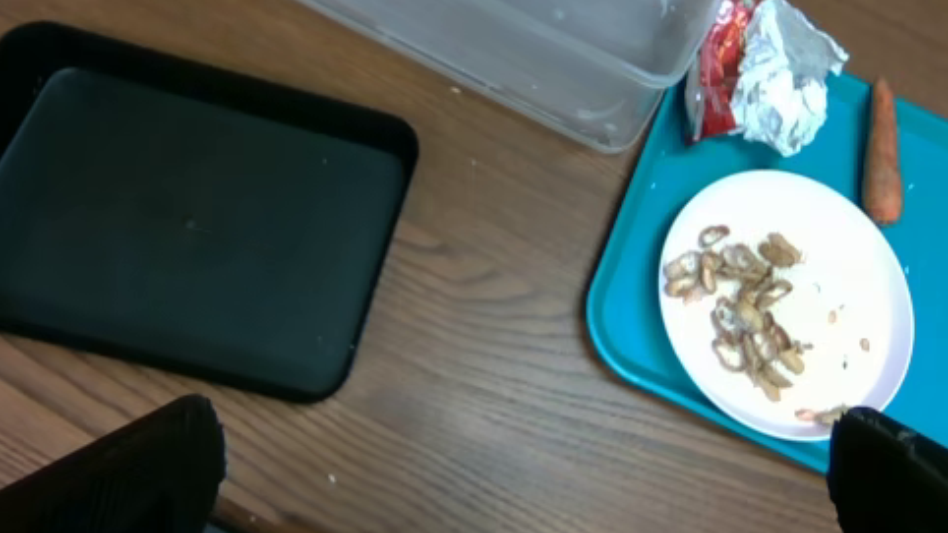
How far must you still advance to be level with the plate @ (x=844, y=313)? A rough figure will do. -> 12 inches.
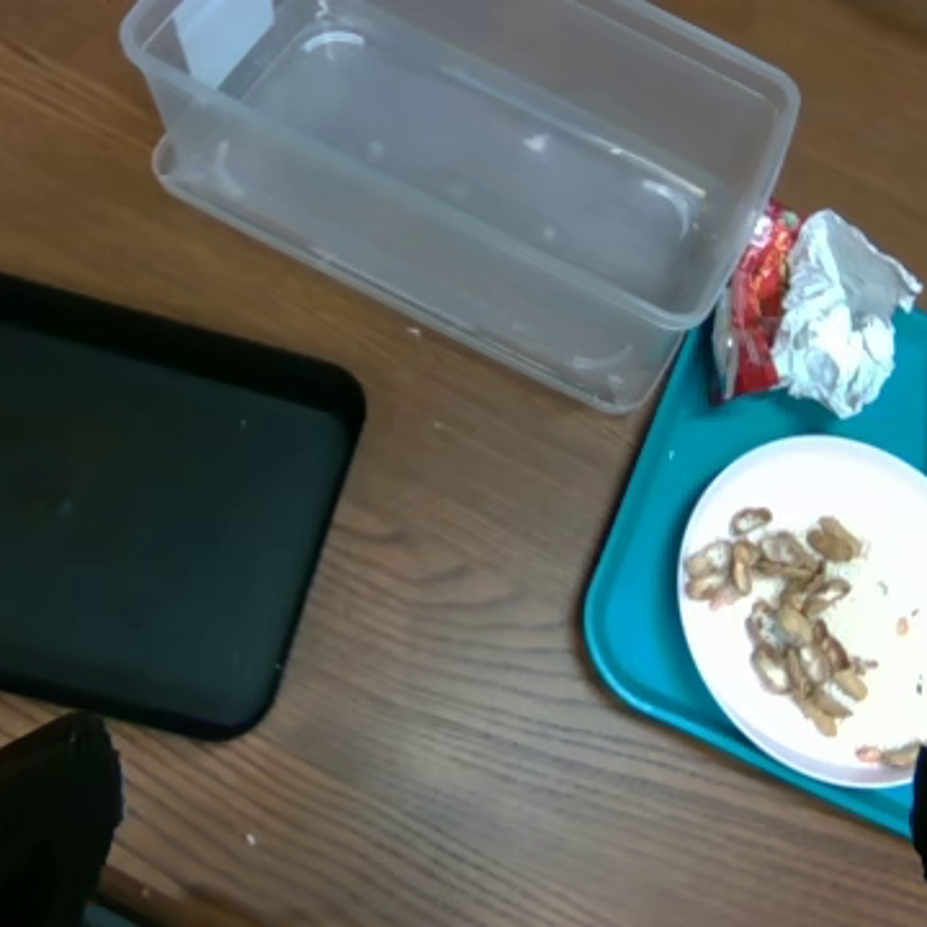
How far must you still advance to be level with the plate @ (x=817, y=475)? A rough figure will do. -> 14 inches.
